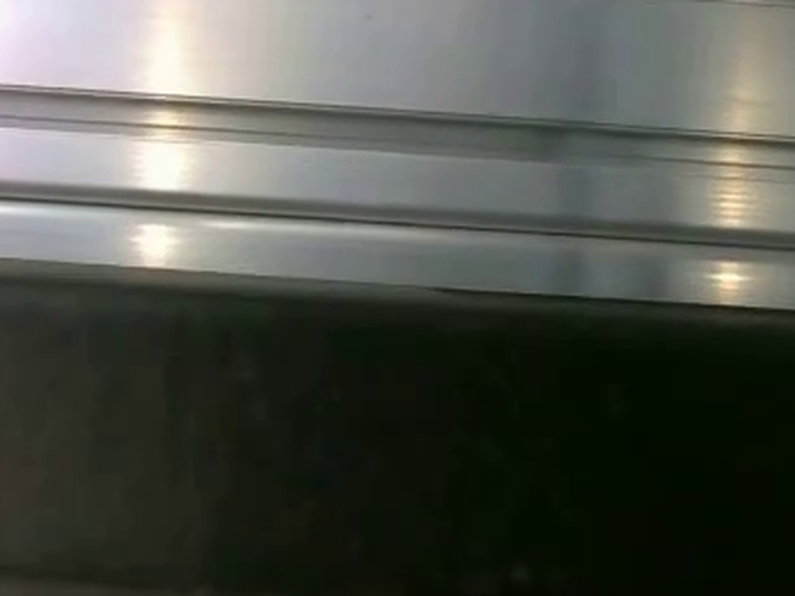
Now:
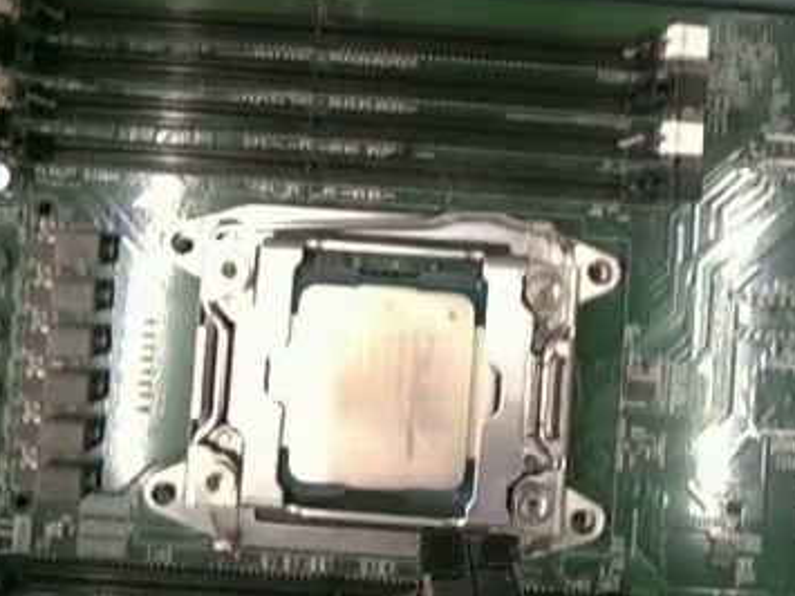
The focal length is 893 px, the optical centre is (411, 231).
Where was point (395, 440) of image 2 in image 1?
out of view
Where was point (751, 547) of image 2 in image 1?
out of view
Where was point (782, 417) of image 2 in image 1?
out of view
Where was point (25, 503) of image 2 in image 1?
out of view
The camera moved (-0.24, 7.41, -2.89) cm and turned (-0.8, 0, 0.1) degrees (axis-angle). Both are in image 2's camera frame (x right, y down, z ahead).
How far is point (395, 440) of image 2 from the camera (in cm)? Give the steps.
Match in image 1: out of view, so can't triangulate
Depth by eye ≈ 19.1 cm
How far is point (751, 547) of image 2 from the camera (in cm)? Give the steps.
Match in image 1: out of view, so can't triangulate
Depth by eye ≈ 19.9 cm
